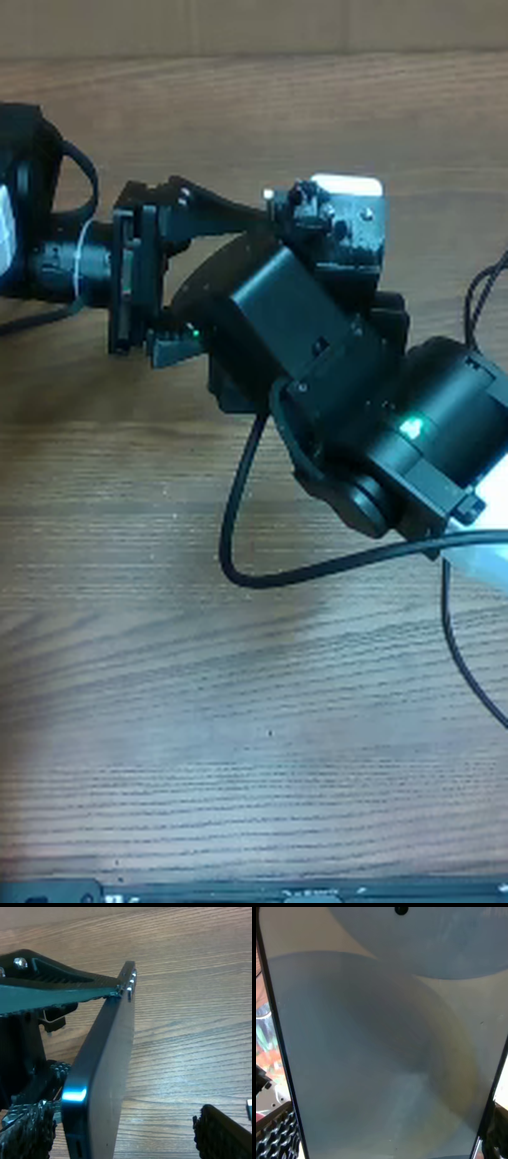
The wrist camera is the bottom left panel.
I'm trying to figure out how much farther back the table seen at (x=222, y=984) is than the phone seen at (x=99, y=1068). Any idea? 12.1 inches.
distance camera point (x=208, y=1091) 12.8 inches.
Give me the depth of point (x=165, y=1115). 12.8 inches.
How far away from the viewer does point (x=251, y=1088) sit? 12.5 inches.
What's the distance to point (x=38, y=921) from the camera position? 19.5 inches.
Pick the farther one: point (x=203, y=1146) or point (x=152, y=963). Point (x=152, y=963).
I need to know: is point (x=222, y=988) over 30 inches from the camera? Nope.
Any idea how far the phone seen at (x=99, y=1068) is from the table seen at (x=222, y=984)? 14.4 inches.
